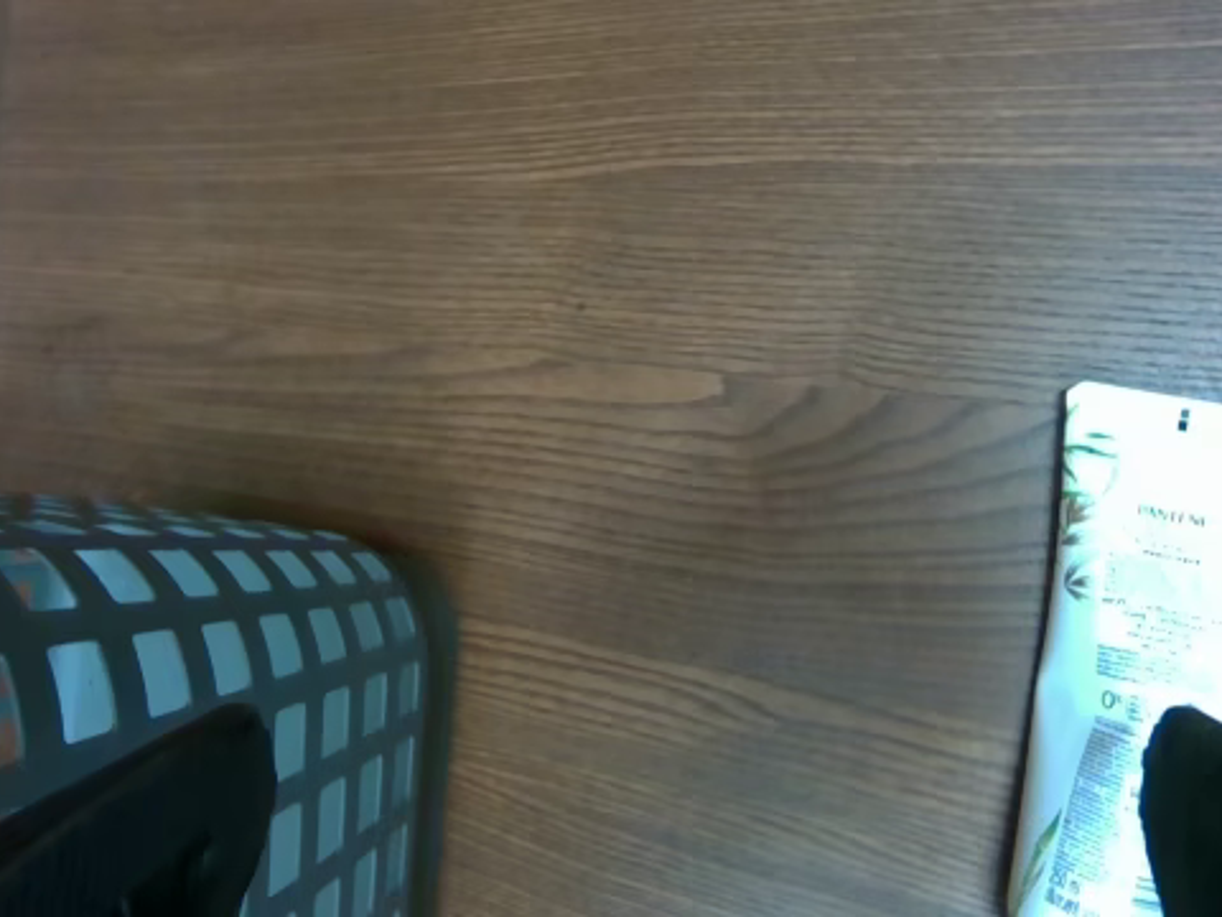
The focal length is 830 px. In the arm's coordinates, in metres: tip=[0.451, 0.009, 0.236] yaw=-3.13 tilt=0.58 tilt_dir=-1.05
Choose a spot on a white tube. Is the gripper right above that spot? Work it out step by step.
White tube: pixel (1182, 469)
Spot straight below the gripper: (878, 574)
Offset right in the picture ≈ 0.102 m
Offset up in the picture ≈ 0.040 m
Picture right, in the arm's axes = (cos(yaw), sin(yaw)) = (cos(-3.13), sin(-3.13)) = (-1.000, -0.012)
Picture up, in the arm's axes = (-sin(yaw), cos(yaw)) = (0.012, -1.000)
Move = offset right × picture right + offset up × picture up = 0.102 × (-1.000, -0.012) + 0.040 × (0.012, -1.000) = (-0.102, -0.041) m
Goal = tip + move = (0.451, 0.009) + (-0.102, -0.041) = (0.349, -0.032) m
Distance to move = √((-0.102)² + (-0.041)²) = 0.110 m
Lined up (within 0.02 m)? 0.110 ≥ 0.02, so no
